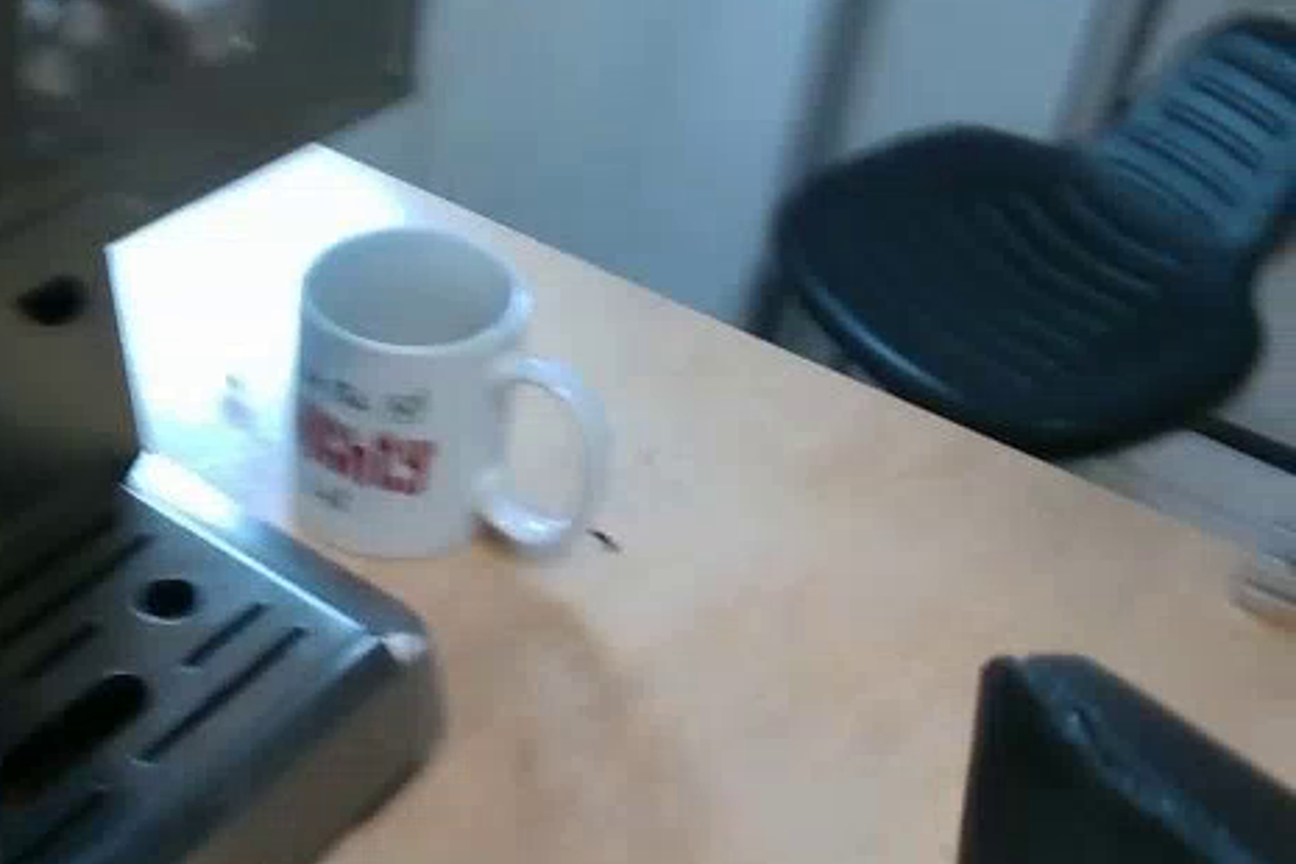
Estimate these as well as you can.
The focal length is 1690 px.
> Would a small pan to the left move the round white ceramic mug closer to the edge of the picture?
No.
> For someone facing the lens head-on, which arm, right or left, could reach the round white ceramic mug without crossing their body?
Right.
